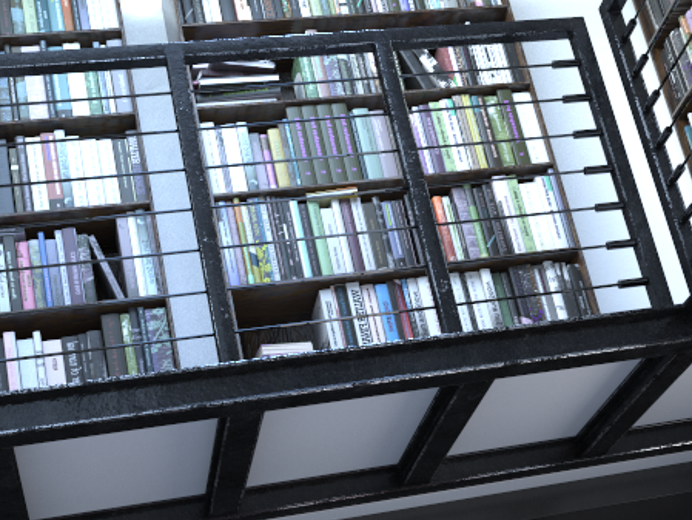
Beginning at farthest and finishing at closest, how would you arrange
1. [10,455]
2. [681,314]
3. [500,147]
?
[500,147]
[681,314]
[10,455]

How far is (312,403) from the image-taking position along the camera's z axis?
2.97 m

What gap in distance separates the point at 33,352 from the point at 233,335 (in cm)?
85

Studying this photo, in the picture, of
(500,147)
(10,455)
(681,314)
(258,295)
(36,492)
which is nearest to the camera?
(10,455)

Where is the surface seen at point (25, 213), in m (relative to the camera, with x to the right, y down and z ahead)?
(-0.85, -0.12, 3.73)

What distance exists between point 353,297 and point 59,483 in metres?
0.95

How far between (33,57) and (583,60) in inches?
52.5

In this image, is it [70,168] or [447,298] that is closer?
[447,298]

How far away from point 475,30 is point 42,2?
4.53 feet

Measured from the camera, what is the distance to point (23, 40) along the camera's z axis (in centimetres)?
400

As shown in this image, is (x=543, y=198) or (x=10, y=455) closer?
(x=10, y=455)

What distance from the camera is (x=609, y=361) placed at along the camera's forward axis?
10.2 ft

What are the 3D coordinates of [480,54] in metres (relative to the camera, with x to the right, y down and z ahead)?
(0.42, -0.63, 4.23)

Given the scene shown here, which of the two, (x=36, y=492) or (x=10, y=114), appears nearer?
(x=36, y=492)

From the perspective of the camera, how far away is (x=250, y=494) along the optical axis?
3.71 metres

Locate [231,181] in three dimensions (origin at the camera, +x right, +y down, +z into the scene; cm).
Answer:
(-32, -22, 390)

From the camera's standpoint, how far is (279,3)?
4.23m

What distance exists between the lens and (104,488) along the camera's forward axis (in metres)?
3.46

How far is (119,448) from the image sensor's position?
321 centimetres

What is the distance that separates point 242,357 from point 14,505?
0.72 m

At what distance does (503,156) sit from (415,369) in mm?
1240

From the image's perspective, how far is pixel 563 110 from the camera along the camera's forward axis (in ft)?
14.8

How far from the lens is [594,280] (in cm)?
424
